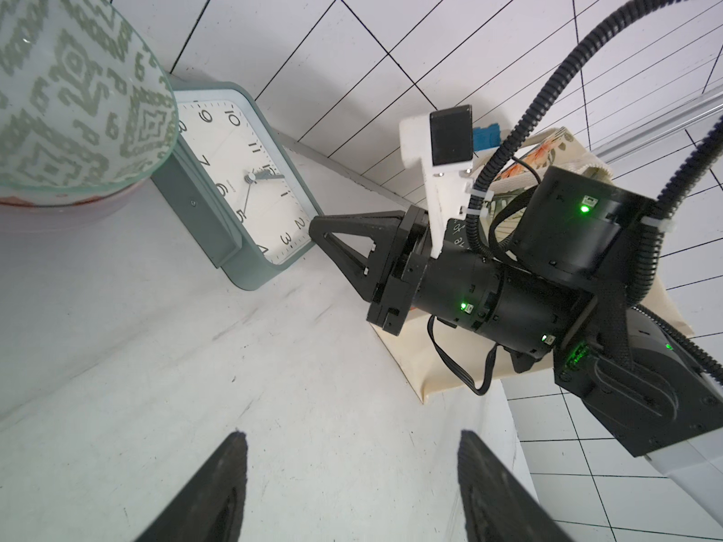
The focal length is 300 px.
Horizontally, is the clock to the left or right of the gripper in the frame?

left

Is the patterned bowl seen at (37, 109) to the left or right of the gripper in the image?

left

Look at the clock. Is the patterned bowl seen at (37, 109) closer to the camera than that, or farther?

closer

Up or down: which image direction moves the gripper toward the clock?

up

